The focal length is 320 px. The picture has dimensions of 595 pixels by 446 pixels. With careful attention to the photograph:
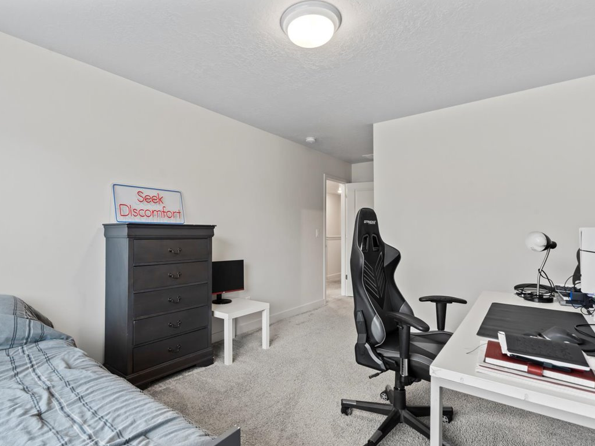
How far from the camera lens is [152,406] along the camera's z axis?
47.4 inches

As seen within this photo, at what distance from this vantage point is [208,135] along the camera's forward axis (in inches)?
138

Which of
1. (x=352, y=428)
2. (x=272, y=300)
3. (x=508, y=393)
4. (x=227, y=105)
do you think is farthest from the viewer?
(x=272, y=300)

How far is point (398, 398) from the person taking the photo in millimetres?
1939

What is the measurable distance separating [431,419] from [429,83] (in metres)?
2.71

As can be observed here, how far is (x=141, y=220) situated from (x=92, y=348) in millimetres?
1099

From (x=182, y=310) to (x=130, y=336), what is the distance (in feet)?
1.47

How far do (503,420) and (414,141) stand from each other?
274 centimetres

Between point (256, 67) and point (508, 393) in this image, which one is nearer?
point (508, 393)

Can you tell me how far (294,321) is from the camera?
4.39m

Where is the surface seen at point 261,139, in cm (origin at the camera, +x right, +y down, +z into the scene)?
(-48, -108, 419)

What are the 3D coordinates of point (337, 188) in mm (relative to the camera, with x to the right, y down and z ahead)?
(987, -860, 8123)

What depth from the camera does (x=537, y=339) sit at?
1.26m

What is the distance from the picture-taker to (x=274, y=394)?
2.41 m

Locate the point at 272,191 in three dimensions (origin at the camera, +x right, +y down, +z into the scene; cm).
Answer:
(-34, -42, 434)

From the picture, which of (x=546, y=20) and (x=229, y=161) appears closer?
(x=546, y=20)

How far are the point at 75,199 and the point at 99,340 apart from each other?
114cm

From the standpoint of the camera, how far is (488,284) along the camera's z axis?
10.7ft

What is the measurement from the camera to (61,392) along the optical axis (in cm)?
128

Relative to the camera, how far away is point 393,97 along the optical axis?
322 centimetres

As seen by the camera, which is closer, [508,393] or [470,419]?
[508,393]

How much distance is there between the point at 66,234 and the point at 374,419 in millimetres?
2543

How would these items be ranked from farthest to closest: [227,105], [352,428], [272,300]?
[272,300], [227,105], [352,428]
